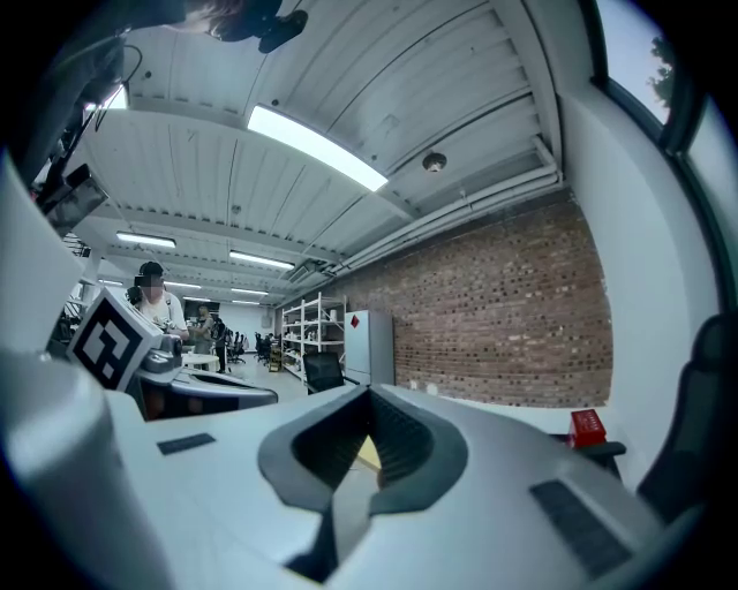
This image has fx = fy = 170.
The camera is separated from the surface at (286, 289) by 504 centimeters.
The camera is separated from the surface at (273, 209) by 204 centimeters.
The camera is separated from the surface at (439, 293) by 214 centimeters.
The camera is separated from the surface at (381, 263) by 300 centimeters.
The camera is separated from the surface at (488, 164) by 138 centimeters.
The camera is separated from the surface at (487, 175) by 153 centimeters.
